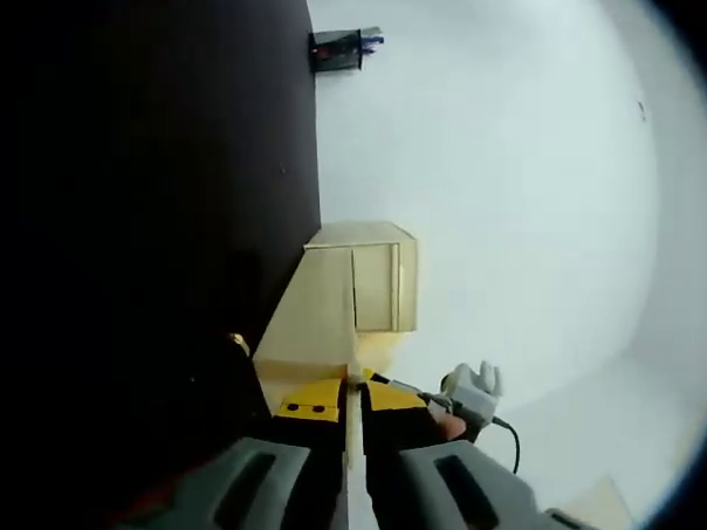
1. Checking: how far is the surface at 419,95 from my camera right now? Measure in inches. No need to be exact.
17 inches.
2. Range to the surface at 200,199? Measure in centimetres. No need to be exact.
9 centimetres.
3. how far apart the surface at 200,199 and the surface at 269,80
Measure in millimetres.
147 millimetres.
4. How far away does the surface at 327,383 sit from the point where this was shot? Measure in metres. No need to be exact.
0.10 metres.
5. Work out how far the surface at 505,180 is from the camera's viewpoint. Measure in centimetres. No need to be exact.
48 centimetres.
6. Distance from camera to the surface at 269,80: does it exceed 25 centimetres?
No.
